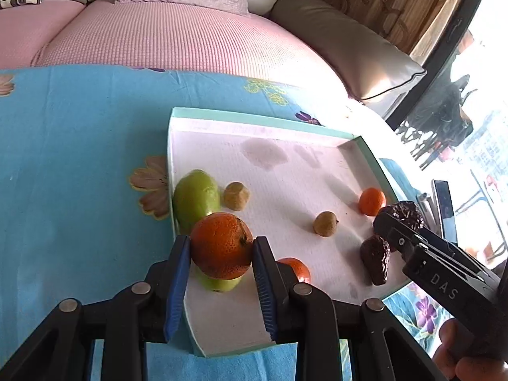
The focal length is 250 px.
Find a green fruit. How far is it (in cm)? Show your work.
Pixel: (195, 198)
Endpoints: (174, 215), (215, 182)
Apparent span = √((215 - 174)² + (215 - 182)²) = 53 px
Actual span ≈ 4.1 cm
Distance from the camera = focal length × actual span / apparent span = 250 × 4.1 / 53 = 19.3 cm
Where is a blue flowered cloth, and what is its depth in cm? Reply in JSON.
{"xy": [29, 178], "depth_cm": 17.9}
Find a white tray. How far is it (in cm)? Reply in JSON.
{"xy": [299, 171], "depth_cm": 28.2}
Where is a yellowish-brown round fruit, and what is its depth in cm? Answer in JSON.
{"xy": [326, 223], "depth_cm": 21.9}
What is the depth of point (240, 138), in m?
0.29
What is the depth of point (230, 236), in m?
0.11
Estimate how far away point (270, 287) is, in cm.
7.7
